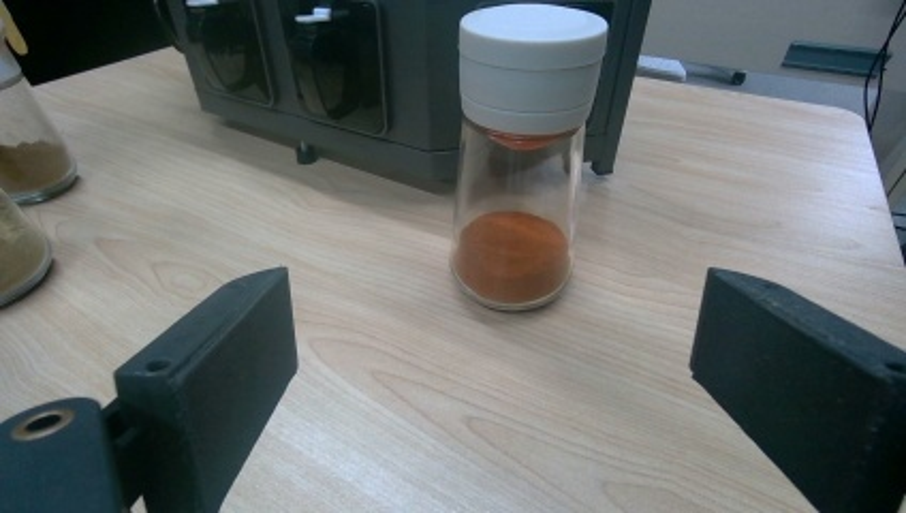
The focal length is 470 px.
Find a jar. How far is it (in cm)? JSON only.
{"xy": [533, 45], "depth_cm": 13.7}
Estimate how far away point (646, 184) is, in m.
0.298
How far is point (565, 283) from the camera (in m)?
0.212
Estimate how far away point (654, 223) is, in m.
0.266
